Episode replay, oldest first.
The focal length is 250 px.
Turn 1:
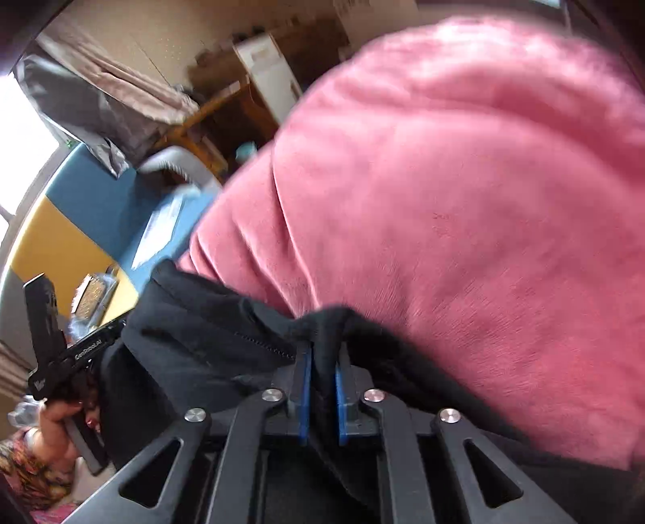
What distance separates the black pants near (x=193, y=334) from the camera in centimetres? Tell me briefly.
Maybe 13.4 centimeters.

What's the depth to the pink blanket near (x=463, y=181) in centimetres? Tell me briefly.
That's 11.9 centimeters.

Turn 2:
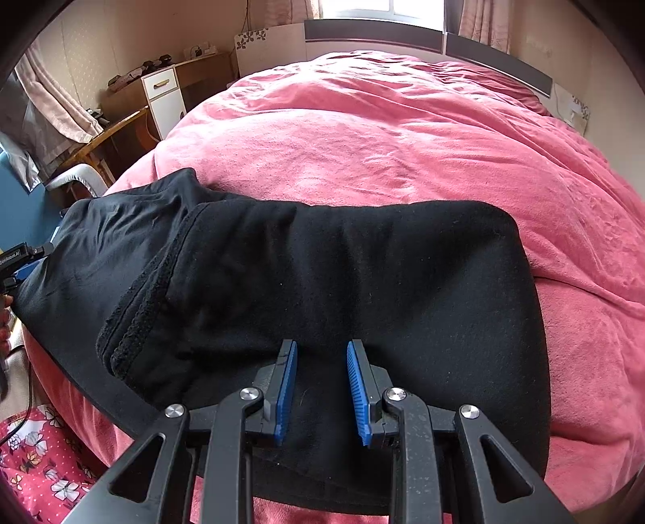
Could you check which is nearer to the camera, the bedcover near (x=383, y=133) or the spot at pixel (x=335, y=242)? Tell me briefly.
The spot at pixel (x=335, y=242) is nearer.

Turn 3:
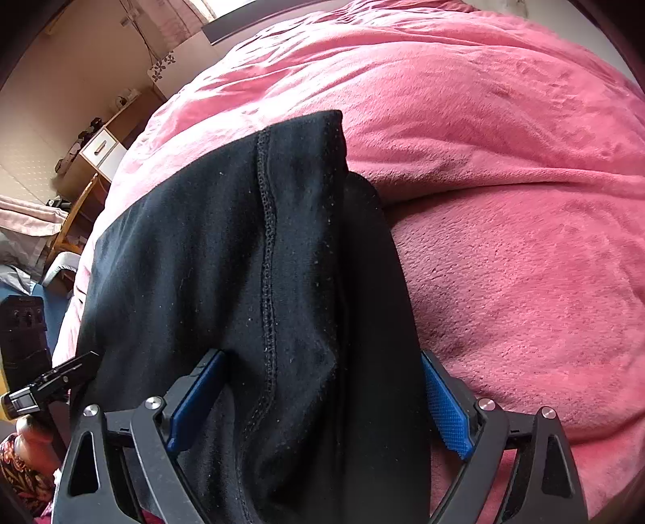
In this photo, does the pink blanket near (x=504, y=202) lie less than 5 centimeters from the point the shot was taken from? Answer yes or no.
no

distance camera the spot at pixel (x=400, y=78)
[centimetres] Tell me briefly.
12.2 centimeters from the camera.

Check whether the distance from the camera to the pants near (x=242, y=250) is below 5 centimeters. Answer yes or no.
no

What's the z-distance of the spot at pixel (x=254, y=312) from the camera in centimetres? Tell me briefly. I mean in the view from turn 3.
The camera is 9.6 centimeters from the spot at pixel (x=254, y=312).

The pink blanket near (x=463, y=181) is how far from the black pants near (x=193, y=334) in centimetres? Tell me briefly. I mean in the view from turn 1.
Approximately 18.5 centimeters.

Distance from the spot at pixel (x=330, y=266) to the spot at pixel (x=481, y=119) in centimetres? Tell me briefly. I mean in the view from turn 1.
That's roughly 17.6 centimeters.

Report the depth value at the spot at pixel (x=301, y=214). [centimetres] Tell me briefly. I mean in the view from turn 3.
The depth is 9.0 centimeters.

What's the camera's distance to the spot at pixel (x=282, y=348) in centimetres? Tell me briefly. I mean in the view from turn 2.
That's 10.9 centimeters.

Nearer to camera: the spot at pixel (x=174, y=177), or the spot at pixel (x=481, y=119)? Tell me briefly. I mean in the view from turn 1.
The spot at pixel (x=481, y=119) is nearer the lens.

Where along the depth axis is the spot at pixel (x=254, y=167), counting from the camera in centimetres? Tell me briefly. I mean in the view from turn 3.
That's 10.0 centimeters.

